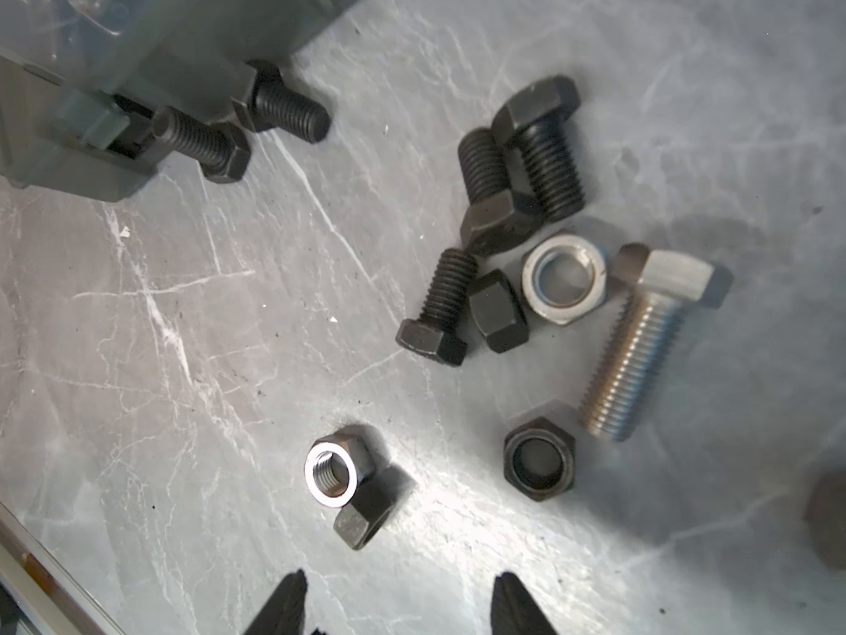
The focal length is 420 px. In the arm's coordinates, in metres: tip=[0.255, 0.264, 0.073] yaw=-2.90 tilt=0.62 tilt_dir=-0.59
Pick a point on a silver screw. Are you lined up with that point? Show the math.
Silver screw: at (636, 356)
Where the gripper would land if lowered straight down: (467, 504)
Error right in the picture ≈ 0.050 m
Error up in the picture ≈ 0.049 m
Picture right, in the arm's axes = (cos(yaw), sin(yaw)) = (cos(-2.90), sin(-2.90)) = (-0.971, -0.239)
Picture up, in the arm's axes = (-sin(yaw), cos(yaw)) = (0.239, -0.971)
Move = error right × picture right + error up × picture up = 0.050 × (-0.971, -0.239) + 0.049 × (0.239, -0.971) = (-0.037, -0.060) m
Goal = tip + move = (0.255, 0.264) + (-0.037, -0.060) = (0.218, 0.204) m
Distance to move = √((-0.037)² + (-0.060)²) = 0.070 m
Lined up (within 0.02 m)? 0.070 ≥ 0.02, so no
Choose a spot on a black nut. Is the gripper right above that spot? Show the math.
Black nut: at (365, 514)
Where the gripper would land if lowered straight down: (467, 504)
Error right in the picture ≈ -0.030 m
Error up in the picture ≈ -0.002 m
Picture right, in the arm's axes = (cos(yaw), sin(yaw)) = (cos(-2.90), sin(-2.90)) = (-0.971, -0.239)
Picture up, in the arm's axes = (-sin(yaw), cos(yaw)) = (0.239, -0.971)
Move = error right × picture right + error up × picture up = -0.030 × (-0.971, -0.239) + (-0.002) × (0.239, -0.971) = (0.029, 0.009) m
Goal = tip + move = (0.255, 0.264) + (0.029, 0.009) = (0.284, 0.273) m
Distance to move = √(0.029² + 0.009²) = 0.030 m
Lined up (within 0.02 m)? 0.030 ≥ 0.02, so no
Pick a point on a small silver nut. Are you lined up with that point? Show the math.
Small silver nut: at (331, 472)
Where the gripper would land if lowered straight down: (467, 504)
Error right in the picture ≈ -0.053 m
Error up in the picture ≈ 0.006 m
Picture right, in the arm's axes = (cos(yaw), sin(yaw)) = (cos(-2.90), sin(-2.90)) = (-0.971, -0.239)
Picture up, in the arm's axes = (-sin(yaw), cos(yaw)) = (0.239, -0.971)
Move = error right × picture right + error up × picture up = -0.053 × (-0.971, -0.239) + 0.006 × (0.239, -0.971) = (0.053, 0.007) m
Goal = tip + move = (0.255, 0.264) + (0.053, 0.007) = (0.308, 0.271) m
Distance to move = √(0.053² + 0.007²) = 0.053 m
Lined up (within 0.02 m)? 0.053 ≥ 0.02, so no
